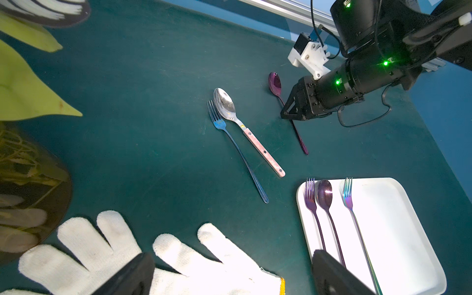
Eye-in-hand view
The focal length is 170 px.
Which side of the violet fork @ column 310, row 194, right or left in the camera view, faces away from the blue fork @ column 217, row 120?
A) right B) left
A)
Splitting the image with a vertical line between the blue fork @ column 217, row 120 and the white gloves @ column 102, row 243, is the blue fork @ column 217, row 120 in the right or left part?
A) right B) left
A)
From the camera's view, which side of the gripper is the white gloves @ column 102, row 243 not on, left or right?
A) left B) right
B)
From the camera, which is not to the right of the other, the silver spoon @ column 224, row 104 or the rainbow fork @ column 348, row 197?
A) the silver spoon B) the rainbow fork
A)
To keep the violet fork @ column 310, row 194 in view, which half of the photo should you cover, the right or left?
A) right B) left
B)
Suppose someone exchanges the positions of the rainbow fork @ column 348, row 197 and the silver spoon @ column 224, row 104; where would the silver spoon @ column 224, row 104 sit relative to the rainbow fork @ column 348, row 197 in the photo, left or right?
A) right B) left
A)
